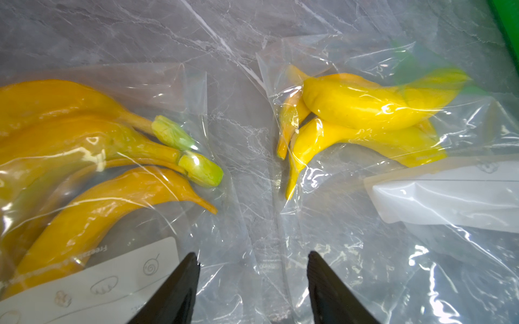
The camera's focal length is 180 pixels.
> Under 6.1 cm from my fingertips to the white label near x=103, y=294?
nope
